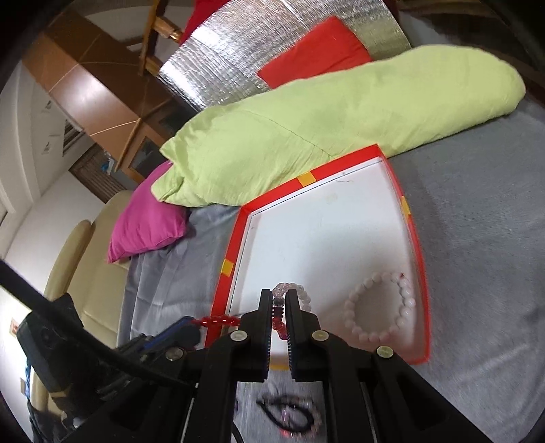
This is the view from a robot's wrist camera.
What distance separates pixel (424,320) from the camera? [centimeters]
12.8 centimeters

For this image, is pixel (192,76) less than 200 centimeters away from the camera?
Yes

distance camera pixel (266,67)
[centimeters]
62.6 centimeters

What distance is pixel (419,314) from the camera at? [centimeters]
13.4 centimeters

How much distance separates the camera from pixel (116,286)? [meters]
0.620 meters

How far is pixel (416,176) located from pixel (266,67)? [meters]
0.767 meters

